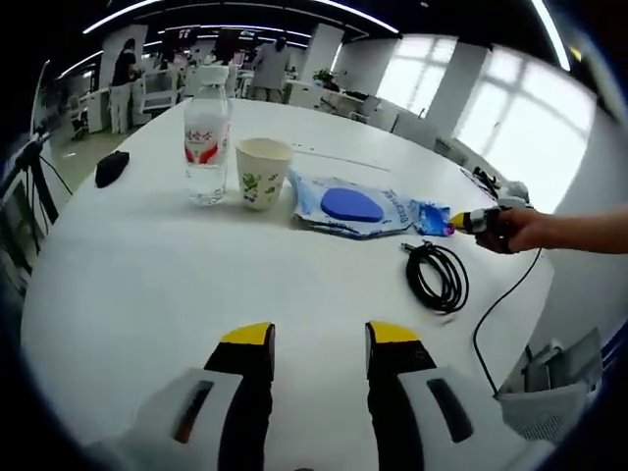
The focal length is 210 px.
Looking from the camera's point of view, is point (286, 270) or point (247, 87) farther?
point (247, 87)

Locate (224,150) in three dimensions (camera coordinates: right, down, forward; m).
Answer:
(-0.110, -0.095, 0.206)

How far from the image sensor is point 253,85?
2010mm

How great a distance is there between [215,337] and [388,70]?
16.456 ft

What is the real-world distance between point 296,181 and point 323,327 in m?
0.21

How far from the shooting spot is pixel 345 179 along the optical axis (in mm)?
413

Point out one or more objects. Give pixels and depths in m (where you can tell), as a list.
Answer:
- coiled black cable [439, 279]
- water bottle [208, 138]
- white table [147, 294]: 0.142 m

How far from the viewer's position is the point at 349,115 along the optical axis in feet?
9.32

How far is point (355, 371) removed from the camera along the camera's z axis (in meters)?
0.16

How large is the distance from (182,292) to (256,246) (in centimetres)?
9.9

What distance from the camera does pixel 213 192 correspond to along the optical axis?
238 millimetres

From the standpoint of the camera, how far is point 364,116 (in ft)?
9.01

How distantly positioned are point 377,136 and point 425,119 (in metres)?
2.67

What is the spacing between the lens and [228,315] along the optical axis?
16.2 centimetres

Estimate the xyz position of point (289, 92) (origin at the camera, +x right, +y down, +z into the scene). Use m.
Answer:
(-0.423, -1.987, 2.420)

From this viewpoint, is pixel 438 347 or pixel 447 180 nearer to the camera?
pixel 438 347

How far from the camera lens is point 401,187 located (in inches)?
18.80
